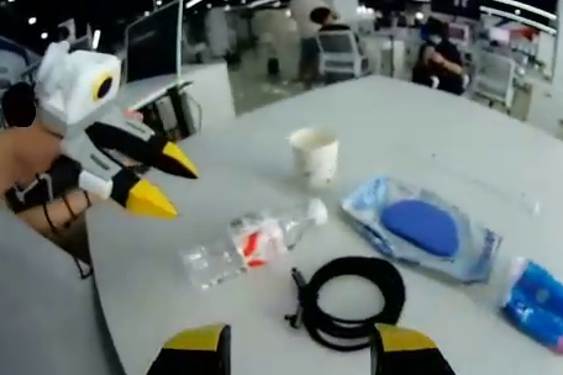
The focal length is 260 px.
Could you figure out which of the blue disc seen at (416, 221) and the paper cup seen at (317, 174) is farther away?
the paper cup
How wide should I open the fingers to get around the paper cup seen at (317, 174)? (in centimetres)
5.9 cm
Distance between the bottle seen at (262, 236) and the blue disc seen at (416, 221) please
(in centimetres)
19.4 cm
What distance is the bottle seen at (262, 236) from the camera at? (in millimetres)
269 mm
